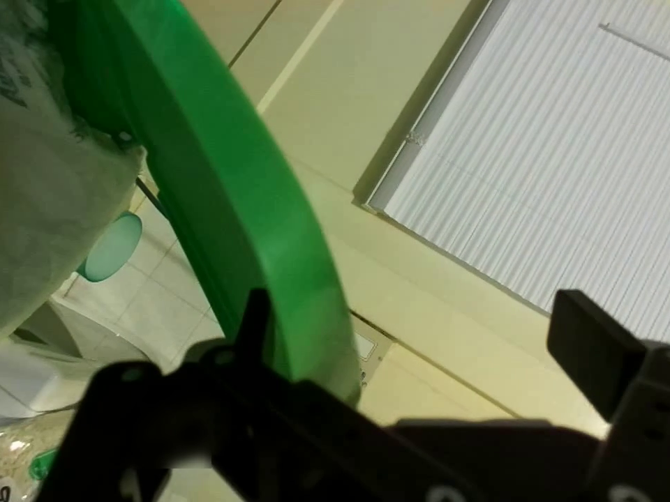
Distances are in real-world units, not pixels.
Q1. Can you estimate how far the point at (616, 290) is from the point at (135, 258)?
A1. 0.784 meters

Q2. Which has the lower depth value, the point at (160, 325) or the point at (261, 67)?
A2. the point at (160, 325)

Q3. The point at (77, 279) and the point at (616, 290): which is further from the camera?
A3. the point at (616, 290)

Q4. Check whether the distance from the camera to the point at (379, 388) exceeds 0.41 meters.
A4. yes

Q5. Please tell me the depth of the point at (135, 258) as seen from the camera.
A5. 0.772 meters

Q6. Range to the point at (338, 201)?
A6. 0.930 meters

Q7. Between the point at (338, 201) and the point at (77, 279), what's the distance?
A7. 0.452 meters

Q8. Distance between the point at (160, 325) and the point at (261, 67) please
A8. 0.544 meters

